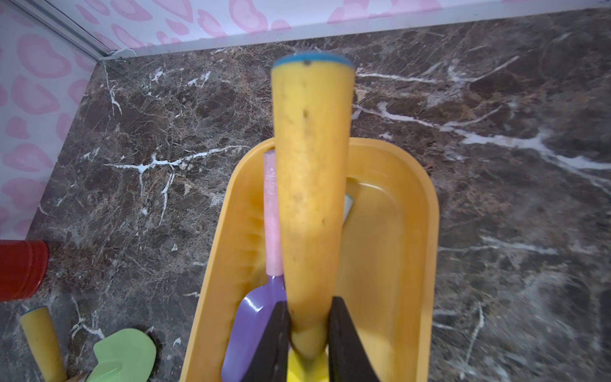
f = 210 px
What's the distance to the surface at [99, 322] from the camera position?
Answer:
294 mm
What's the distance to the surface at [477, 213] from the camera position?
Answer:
182 mm
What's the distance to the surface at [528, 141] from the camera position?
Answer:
181 mm
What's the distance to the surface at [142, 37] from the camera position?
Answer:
418 mm
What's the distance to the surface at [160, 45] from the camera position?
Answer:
395 mm
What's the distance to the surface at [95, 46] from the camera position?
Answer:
458 mm
